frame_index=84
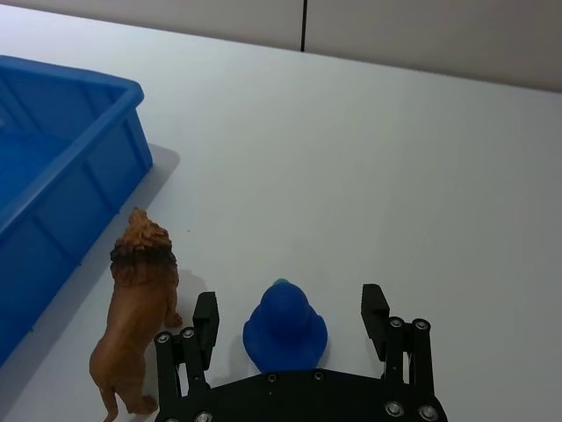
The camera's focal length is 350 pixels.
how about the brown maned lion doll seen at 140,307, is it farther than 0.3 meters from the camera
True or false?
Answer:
False
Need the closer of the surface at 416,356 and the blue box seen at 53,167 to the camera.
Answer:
The surface at 416,356
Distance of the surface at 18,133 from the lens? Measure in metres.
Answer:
Around 0.319 meters
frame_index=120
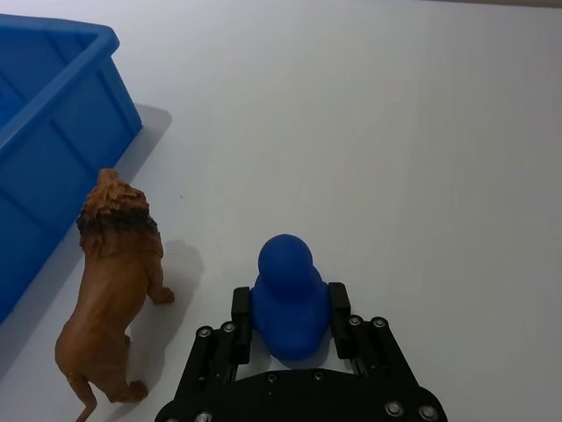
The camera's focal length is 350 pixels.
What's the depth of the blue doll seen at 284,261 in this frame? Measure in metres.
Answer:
Around 0.150 meters
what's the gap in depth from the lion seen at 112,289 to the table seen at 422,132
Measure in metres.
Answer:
Around 0.104 meters
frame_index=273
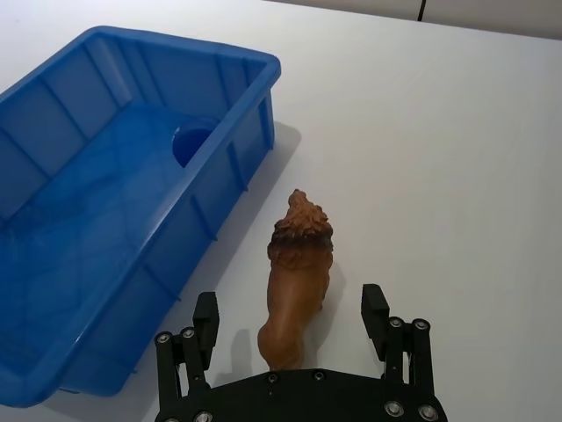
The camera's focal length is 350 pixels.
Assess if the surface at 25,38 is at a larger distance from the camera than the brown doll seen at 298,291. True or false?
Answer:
True
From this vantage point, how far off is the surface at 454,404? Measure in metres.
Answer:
Around 0.177 meters
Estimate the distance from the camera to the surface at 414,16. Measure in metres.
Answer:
Around 0.395 meters
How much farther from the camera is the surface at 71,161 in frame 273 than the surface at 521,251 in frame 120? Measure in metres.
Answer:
0.108 meters
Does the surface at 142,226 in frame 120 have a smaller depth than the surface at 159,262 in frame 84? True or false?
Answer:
True
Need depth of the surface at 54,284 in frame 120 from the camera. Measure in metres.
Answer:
Around 0.199 meters
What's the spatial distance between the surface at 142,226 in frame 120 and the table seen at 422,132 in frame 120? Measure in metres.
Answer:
Around 0.198 meters
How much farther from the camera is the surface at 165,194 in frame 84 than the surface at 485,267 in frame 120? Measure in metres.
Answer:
0.095 meters
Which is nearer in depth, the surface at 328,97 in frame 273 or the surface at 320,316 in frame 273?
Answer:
The surface at 320,316 in frame 273
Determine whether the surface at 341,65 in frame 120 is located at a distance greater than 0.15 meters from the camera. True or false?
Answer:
True
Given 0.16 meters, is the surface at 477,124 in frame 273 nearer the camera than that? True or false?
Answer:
False
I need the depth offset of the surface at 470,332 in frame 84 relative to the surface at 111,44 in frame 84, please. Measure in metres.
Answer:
Around -0.224 meters
